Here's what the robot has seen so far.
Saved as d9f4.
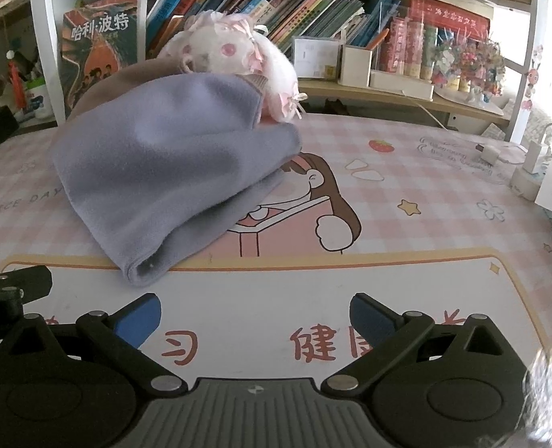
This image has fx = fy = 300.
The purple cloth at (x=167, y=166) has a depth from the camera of 9.3 inches.
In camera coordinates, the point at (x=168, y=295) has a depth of 8.0 inches.
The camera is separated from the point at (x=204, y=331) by 7.2 inches.
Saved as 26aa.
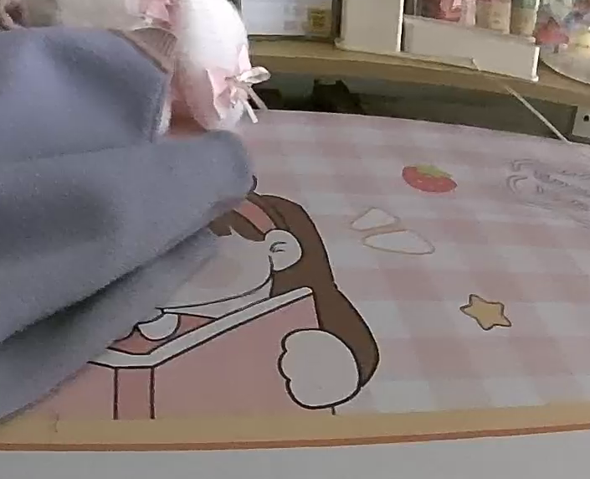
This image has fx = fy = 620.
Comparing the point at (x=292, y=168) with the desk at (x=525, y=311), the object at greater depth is the point at (x=292, y=168).
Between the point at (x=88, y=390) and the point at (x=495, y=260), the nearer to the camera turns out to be the point at (x=88, y=390).
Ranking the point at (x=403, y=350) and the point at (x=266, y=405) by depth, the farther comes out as the point at (x=403, y=350).
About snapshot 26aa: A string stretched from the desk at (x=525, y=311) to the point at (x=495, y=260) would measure 1.7 inches.
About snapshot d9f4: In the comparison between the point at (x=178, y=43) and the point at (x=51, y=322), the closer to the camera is the point at (x=51, y=322).
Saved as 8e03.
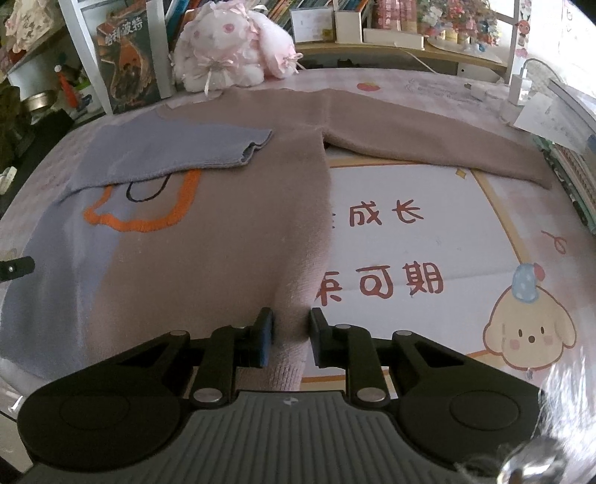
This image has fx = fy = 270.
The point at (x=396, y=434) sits 1.7 inches from the camera.
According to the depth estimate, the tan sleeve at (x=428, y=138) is 10.5 inches from the camera.
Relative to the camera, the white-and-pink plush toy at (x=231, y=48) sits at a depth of 14.3 inches.
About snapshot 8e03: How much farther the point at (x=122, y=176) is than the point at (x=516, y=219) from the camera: 3.6 inches.
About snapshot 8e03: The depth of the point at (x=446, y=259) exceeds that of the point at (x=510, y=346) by 1.9 inches.
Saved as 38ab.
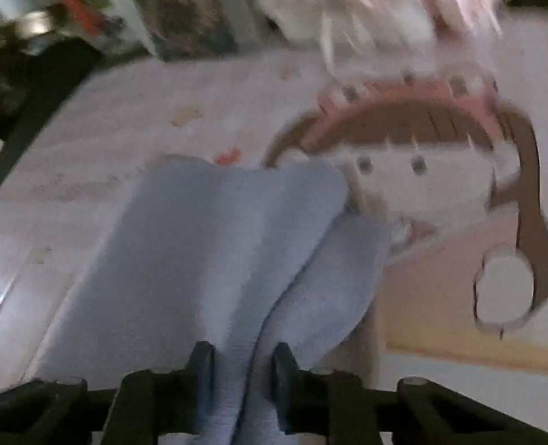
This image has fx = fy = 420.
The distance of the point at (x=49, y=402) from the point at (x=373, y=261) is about 6.0 inches.
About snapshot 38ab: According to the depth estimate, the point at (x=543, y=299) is 6.9 inches from the camera.
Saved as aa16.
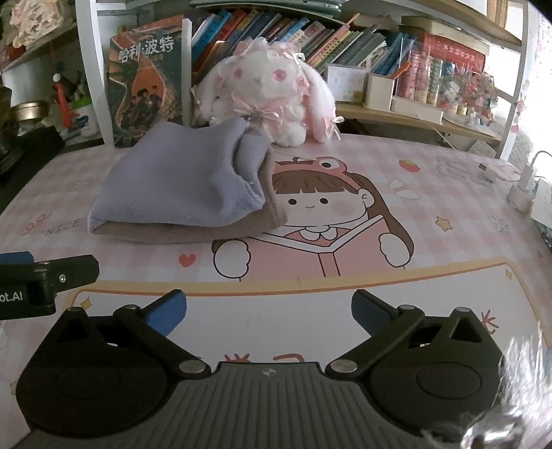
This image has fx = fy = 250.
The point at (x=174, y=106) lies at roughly 14.6 inches from the camera.
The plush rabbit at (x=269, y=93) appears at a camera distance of 13.2 inches.
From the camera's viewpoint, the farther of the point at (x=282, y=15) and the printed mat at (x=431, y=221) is the point at (x=282, y=15).
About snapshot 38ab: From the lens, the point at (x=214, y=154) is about 13.8 inches away.
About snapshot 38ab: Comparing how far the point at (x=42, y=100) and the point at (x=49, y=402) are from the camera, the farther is the point at (x=42, y=100).
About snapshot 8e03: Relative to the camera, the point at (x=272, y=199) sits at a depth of 8.9 inches.
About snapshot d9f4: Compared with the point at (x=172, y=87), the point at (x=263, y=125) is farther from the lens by 6.2 inches.
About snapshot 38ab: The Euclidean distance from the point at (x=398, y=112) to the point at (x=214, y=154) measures 6.0 inches.
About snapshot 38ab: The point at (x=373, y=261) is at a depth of 7.5 inches.
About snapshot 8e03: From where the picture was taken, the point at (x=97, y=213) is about 10.1 inches away.
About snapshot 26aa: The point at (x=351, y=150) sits 17.2 inches from the camera.
